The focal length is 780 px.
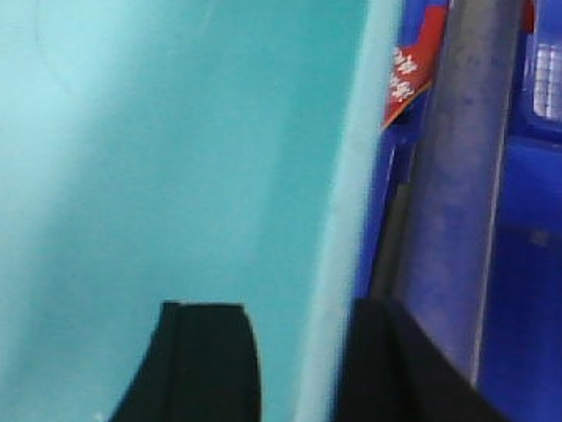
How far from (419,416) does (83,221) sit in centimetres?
14.2

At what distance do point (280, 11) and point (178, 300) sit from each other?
8.5 cm

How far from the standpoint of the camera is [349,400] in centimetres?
9.4

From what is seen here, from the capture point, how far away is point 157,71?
0.21m

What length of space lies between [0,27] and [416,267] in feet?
0.62

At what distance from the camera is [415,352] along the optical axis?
98mm

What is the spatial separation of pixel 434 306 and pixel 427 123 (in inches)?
3.80

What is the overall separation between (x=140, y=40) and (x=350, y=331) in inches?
5.36

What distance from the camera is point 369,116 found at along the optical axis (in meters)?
0.11

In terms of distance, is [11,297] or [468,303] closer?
[11,297]

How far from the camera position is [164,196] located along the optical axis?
0.683 feet

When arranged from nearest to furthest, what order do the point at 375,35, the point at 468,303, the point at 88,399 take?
the point at 375,35, the point at 88,399, the point at 468,303

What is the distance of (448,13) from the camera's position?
16.32 inches

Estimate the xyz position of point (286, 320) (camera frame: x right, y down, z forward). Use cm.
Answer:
(0.1, 2.8, 20.3)

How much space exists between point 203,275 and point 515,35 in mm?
256

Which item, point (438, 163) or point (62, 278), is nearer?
point (62, 278)

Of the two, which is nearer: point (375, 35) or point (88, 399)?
point (375, 35)

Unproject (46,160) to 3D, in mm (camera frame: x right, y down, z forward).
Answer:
(-63, -14, 209)

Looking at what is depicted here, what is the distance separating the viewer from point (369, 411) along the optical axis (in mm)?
93

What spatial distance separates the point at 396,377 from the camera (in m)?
0.10

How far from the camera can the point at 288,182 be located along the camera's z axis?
20.7 cm

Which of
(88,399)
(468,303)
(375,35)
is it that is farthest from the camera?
(468,303)

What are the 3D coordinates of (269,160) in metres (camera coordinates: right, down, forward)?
(-0.003, -0.014, 0.208)
